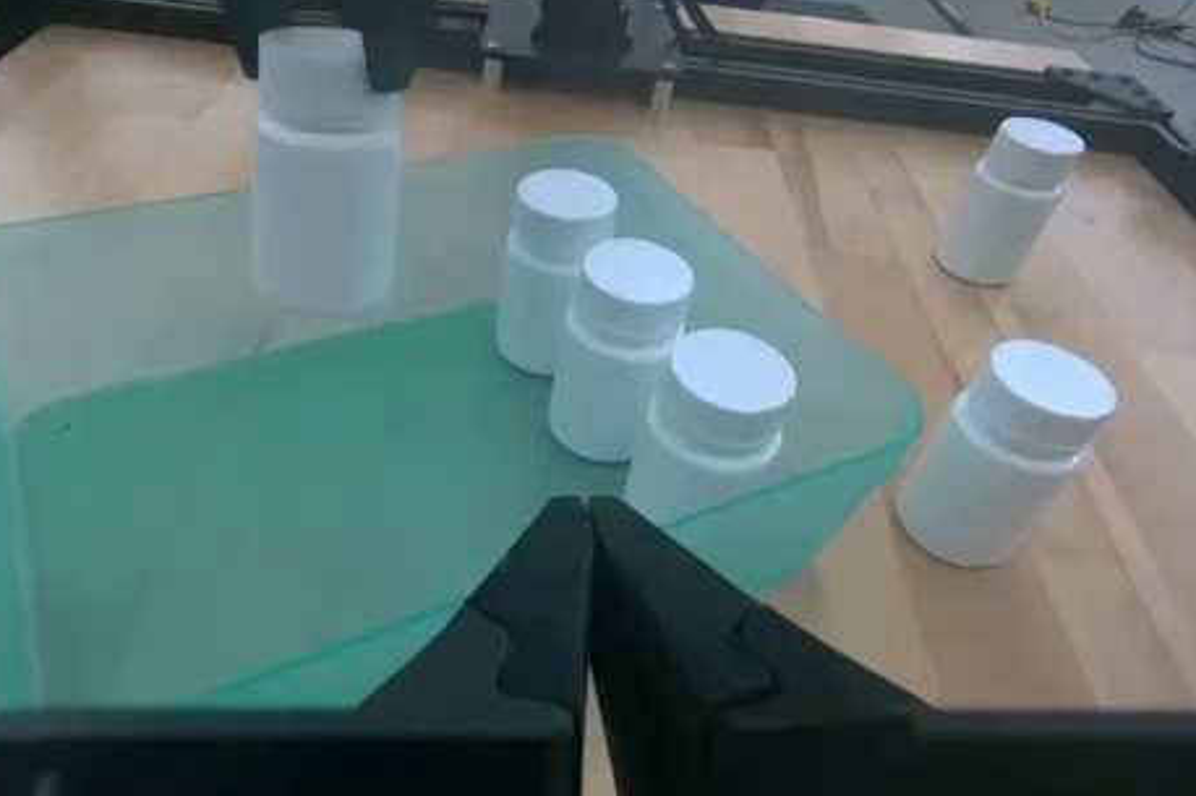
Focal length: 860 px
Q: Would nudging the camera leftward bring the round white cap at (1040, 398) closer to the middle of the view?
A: no
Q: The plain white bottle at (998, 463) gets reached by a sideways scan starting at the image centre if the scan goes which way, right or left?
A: right
